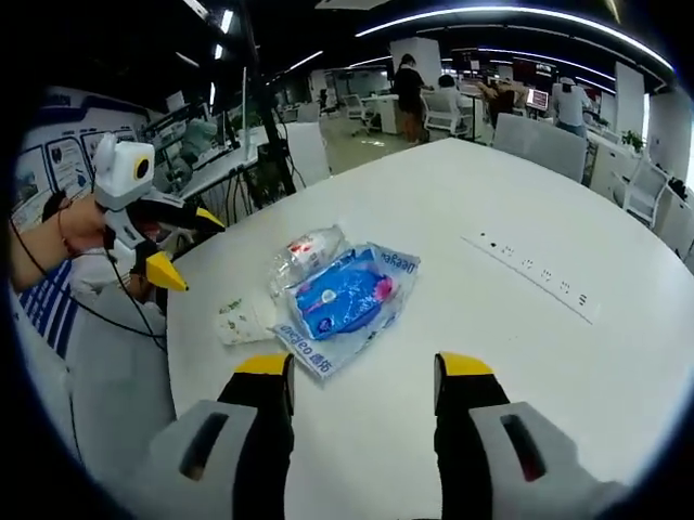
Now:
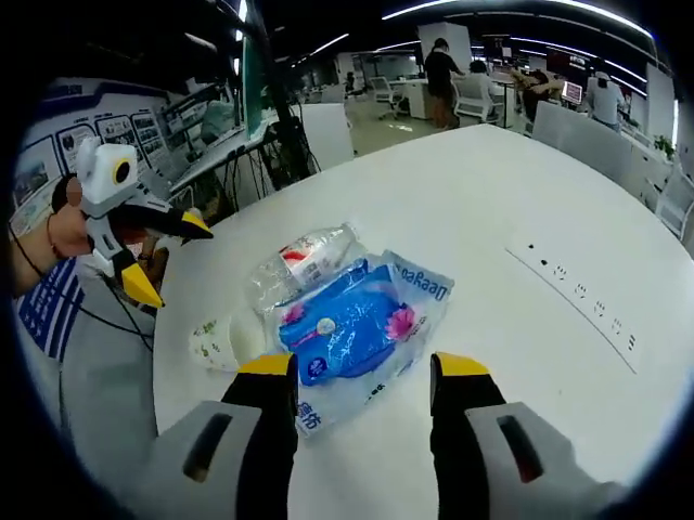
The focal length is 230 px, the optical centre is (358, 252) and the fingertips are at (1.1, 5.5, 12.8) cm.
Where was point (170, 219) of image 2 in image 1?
[185, 213]
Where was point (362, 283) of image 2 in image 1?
[353, 263]
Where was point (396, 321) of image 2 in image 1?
[380, 288]
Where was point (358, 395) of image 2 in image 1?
[356, 343]
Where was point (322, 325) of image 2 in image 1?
[326, 295]
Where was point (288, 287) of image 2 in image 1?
[295, 274]
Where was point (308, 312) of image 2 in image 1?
[314, 286]
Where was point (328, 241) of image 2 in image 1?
[324, 237]
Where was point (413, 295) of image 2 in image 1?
[390, 270]
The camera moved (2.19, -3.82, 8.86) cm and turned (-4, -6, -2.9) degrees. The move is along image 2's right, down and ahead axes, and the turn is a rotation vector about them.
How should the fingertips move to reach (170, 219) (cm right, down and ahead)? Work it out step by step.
In image 1: (185, 213)
Lens distortion: too large to triangulate
Depth ≈ 20.1 cm
Right of the camera ≈ -22.2 cm
Down from the camera ≈ -4.0 cm
Offset = (right, down, depth) − fingertips = (-22.2, -4.0, 20.1) − (1.1, 5.5, 12.8) = (-23.3, -9.5, 7.3) cm
Between the fingers? no
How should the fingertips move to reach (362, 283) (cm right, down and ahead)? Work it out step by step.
In image 1: (353, 263)
Lens distortion: small
Without the rotation = (353, 263) rotated by (4, 6, 2.9) degrees = (377, 247)
Disparity in y = 247 − 283 = -36 px
Pixels from centre = 247 − 252 = -5 px
Depth = (focal length × move down − pixels from centre × move ahead) ÷ disparity = (230 × (-3.82) − (-5) × 8.86) ÷ (-36) = (-878.6 − (-44.3)) ÷ (-36) = -834.3 ÷ (-36) = 23.2 cm
Right of the camera = (x − centre x) × depth ÷ focal length = (362 − 358) × 23.2 ÷ 230 = 0.4 cm
Down from the camera = (y − centre y) × depth ÷ focal length = (283 − 252) × 23.2 ÷ 230 = 3.1 cm
Offset = (right, down, depth) − fingertips = (0.4, 3.1, 23.2) − (1.1, 5.5, 12.8) = (-0.7, -2.4, 10.4) cm
Between the fingers? no
